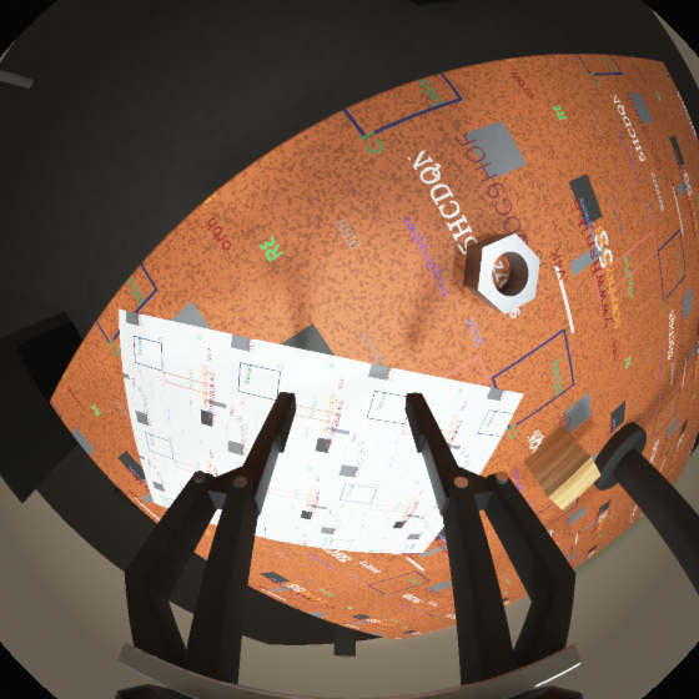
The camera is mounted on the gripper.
> Say the depth of the spot at pixel column 430, row 235.
a: 14.3 cm
b: 6.9 cm
c: 10.0 cm
a
> Is the block at column 562, row 468 farther from the camera than the nut at column 518, row 271, or is it the other way around?
a: the nut
b: the block
b
> Tell me the distance from the viewpoint to the spot at pixel column 633, row 199.
a: 6.1 cm
b: 12.4 cm
b
